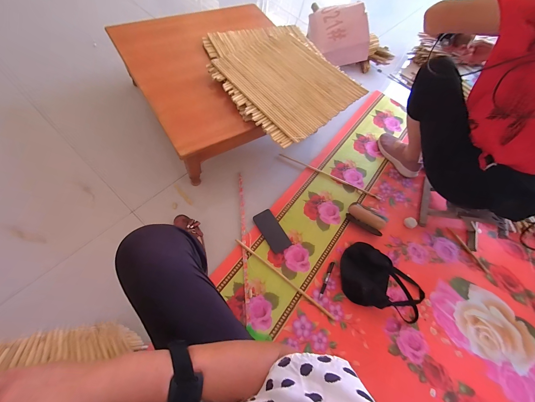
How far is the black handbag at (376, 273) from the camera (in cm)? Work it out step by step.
Edges: (339, 265), (425, 297)
Physical size parallel to the image plane ≈ 33.0 cm
Size in pixels = √((425 − 339)² + (297 − 265)²) = 92 px
Focal length ≈ 230 px
Distance from the camera = focal length × physical size ÷ size in pixels = 230 × 33.0 ÷ 92 = 82.5 cm
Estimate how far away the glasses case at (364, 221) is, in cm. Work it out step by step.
Edges: (348, 207), (384, 228)
Physical size parallel to the image plane ≈ 17.1 cm
Size in pixels = √((384 − 348)² + (228 − 207)²) = 42 px
Distance from the camera = focal length × physical size ÷ size in pixels = 230 × 17.1 ÷ 42 = 93.6 cm
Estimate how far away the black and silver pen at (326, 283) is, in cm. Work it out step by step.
Edges: (332, 261), (319, 299)
Physical size parallel to the image plane ≈ 14.7 cm
Size in pixels = √((332 − 319)² + (299 − 261)²) = 40 px
Distance from the camera = focal length × physical size ÷ size in pixels = 230 × 14.7 ÷ 40 = 84.5 cm
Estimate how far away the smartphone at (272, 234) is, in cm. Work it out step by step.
Edges: (260, 212), (284, 251)
Physical size parallel to the image plane ≈ 17.8 cm
Size in pixels = √((284 − 260)² + (251 − 212)²) = 46 px
Distance from the camera = focal length × physical size ÷ size in pixels = 230 × 17.8 ÷ 46 = 89.0 cm
